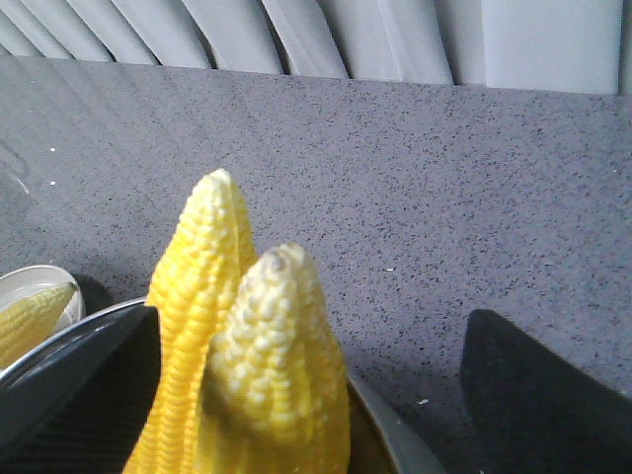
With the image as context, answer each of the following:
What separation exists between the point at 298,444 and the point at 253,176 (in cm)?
38.8

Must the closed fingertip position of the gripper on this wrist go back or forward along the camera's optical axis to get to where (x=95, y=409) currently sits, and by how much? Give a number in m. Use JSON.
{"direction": "back", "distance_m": 0.032}

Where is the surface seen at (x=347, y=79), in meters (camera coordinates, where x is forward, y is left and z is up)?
(0.535, -0.036, 0.157)

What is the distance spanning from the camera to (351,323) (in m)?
0.34

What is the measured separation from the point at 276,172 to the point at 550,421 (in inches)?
16.20

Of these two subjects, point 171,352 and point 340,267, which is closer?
point 171,352

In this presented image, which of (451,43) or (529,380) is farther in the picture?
(451,43)

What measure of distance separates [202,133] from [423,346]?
375 millimetres

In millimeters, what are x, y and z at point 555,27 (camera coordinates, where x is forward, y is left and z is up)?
(351, -172, 140)

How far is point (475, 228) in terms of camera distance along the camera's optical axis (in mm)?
355

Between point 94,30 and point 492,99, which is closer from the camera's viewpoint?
point 492,99

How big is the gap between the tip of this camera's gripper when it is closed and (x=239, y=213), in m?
0.05

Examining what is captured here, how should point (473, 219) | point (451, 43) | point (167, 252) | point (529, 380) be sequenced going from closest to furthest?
point (529, 380) → point (167, 252) → point (473, 219) → point (451, 43)

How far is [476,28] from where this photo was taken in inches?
15.77

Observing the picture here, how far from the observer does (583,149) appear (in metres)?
0.36

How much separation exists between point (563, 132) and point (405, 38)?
15.5cm

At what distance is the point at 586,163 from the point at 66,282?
428 millimetres

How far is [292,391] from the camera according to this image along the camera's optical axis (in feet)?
0.38

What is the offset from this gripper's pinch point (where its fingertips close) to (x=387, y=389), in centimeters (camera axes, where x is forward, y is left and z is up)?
(18.5, -4.5, -7.4)

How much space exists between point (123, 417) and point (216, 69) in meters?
0.62

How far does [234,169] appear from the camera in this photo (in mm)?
508

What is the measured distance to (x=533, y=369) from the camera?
0.09 metres

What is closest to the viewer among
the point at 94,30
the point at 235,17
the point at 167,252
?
the point at 167,252

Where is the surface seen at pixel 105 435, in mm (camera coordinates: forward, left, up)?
(93, 39, -40)

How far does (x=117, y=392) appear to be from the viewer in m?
0.10

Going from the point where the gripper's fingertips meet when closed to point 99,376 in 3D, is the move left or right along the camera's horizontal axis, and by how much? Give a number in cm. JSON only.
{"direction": "left", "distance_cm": 3.9}

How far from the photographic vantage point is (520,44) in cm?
38.0
